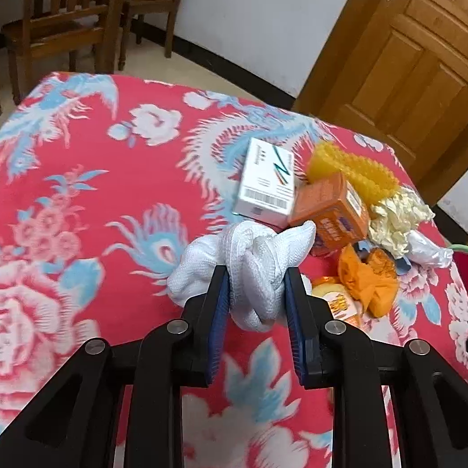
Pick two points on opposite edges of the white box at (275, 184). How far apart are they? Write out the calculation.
Physical size ≈ 5.0 cm
Edge pixels: (241, 176), (294, 189)
Size in pixels = √((294 − 241)² + (189 − 176)²) = 55 px
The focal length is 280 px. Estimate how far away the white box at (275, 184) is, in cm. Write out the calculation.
Distance = focal length × physical size / size in pixels = 280 × 5.0 / 55 = 25.5 cm
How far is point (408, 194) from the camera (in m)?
0.248
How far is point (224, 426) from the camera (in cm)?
12.4
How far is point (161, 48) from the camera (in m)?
1.657
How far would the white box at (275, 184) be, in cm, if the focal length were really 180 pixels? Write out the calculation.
Distance = focal length × physical size / size in pixels = 180 × 5.0 / 55 = 16.4 cm
